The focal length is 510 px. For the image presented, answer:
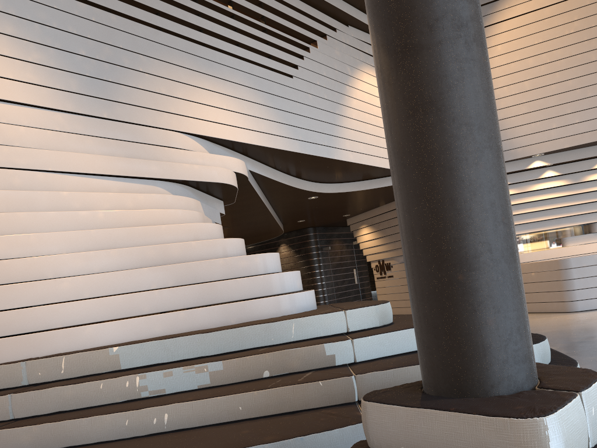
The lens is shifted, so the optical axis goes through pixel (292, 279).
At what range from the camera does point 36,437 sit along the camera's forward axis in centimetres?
305

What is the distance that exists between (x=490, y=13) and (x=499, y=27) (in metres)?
0.29

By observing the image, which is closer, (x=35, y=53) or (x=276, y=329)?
(x=276, y=329)

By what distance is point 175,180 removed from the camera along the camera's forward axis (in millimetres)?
5155

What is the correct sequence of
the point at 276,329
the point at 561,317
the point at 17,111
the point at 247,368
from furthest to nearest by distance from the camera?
the point at 561,317, the point at 17,111, the point at 276,329, the point at 247,368

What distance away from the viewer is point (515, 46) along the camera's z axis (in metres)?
8.68

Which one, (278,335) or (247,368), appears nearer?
(247,368)

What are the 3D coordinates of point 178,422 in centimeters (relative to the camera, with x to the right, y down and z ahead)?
(-68, 85, 306)

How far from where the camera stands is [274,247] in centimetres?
1559

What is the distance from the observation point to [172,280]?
13.0 feet

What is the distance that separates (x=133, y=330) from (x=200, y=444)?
4.03ft

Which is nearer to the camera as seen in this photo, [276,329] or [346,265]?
[276,329]

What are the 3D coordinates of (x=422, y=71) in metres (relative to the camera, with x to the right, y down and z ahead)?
(0.41, -0.66, 1.62)

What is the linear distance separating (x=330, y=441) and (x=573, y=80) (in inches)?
324

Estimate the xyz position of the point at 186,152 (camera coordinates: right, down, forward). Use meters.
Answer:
(-1.11, -1.32, 5.36)

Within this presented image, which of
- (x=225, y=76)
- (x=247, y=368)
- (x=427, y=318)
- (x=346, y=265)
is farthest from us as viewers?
(x=346, y=265)

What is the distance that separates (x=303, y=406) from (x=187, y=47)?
14.0 feet

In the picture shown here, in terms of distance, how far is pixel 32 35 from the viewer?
421 centimetres

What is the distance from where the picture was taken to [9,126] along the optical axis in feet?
13.0

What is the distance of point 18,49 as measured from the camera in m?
4.10

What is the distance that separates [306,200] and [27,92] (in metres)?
6.31

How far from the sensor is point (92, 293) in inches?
148

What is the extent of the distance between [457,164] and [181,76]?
454 cm
